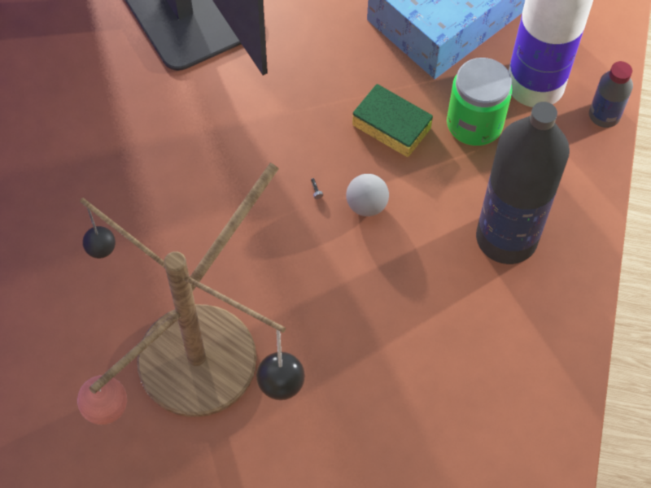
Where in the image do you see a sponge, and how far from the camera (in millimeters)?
(392,119), 1746 millimeters

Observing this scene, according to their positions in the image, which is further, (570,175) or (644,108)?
(644,108)

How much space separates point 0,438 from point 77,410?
0.339 feet

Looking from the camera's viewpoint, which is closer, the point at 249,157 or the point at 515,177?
the point at 515,177

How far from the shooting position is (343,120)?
5.852 feet

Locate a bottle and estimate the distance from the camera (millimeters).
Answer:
(612, 95), 1713 millimeters

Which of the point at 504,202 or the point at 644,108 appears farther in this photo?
the point at 644,108

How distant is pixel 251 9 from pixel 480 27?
1.327ft

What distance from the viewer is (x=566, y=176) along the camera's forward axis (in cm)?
174.2

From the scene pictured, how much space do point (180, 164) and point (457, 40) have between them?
44.6cm

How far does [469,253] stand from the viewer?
5.520 feet

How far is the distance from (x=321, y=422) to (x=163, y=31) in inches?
26.34

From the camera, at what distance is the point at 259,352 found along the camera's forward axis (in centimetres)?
161.1

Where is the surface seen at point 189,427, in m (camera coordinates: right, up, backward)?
(-0.176, -0.237, -1.561)

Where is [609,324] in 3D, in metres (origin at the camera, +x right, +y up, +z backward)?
(0.385, -0.110, -1.634)

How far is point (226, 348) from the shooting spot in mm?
1598

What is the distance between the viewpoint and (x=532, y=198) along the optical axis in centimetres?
151.4

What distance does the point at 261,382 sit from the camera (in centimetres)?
139.1

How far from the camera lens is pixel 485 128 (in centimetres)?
172.0
